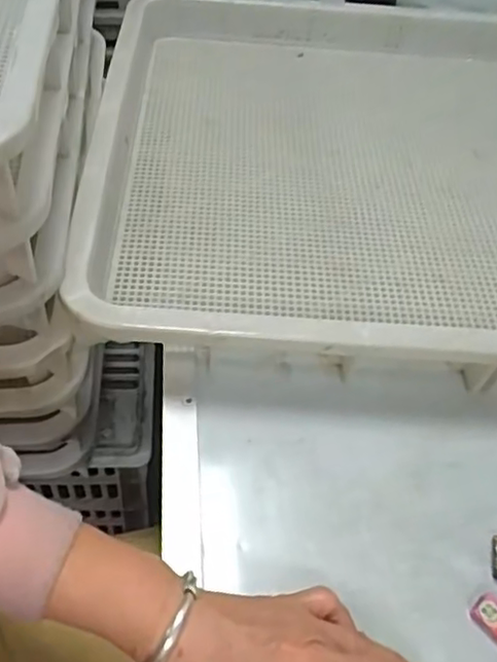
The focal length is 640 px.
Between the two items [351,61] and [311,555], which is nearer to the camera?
[311,555]

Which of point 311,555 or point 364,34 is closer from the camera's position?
point 311,555

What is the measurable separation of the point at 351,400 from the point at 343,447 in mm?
40

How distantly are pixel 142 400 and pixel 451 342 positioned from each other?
1.281 feet

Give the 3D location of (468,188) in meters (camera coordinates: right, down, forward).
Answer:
(0.205, -0.134, 0.601)

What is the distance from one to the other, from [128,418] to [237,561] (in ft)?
1.08

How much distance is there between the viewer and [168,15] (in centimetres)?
70.5

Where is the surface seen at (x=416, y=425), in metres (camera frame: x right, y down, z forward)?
(0.121, 0.067, 0.481)

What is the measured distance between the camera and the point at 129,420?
70.3cm

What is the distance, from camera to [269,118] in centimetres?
71.1

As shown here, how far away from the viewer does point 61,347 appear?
0.47 metres

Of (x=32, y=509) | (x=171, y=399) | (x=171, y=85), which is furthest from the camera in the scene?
(x=171, y=85)

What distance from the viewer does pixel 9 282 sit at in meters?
0.42

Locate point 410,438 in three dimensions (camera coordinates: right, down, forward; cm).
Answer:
(11.5, 7.6, 47.3)

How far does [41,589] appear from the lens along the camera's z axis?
31.4 cm

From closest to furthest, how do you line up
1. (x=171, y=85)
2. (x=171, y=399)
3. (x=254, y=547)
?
(x=254, y=547)
(x=171, y=399)
(x=171, y=85)

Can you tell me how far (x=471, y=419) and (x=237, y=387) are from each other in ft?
0.57

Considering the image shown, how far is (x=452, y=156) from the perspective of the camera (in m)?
0.64

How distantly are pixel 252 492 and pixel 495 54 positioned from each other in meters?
0.61

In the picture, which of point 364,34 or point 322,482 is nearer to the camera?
point 322,482

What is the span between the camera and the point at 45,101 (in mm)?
449

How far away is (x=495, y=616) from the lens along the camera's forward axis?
397mm

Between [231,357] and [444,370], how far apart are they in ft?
0.55
